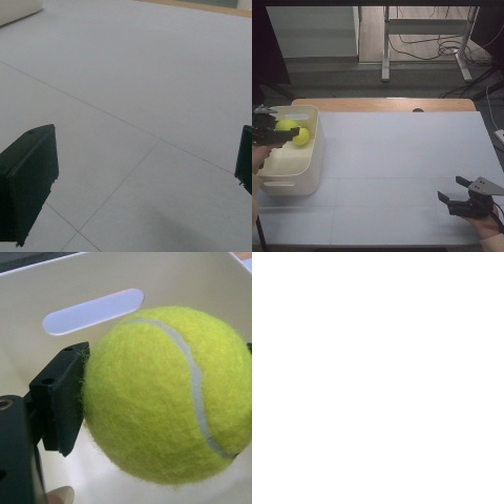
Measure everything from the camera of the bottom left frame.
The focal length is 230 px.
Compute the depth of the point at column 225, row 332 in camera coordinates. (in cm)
8.1

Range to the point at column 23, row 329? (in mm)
171

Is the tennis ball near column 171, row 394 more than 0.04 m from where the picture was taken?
yes

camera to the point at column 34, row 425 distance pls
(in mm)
79

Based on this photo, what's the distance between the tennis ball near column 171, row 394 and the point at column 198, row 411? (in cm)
1.0

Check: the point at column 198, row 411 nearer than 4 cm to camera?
no

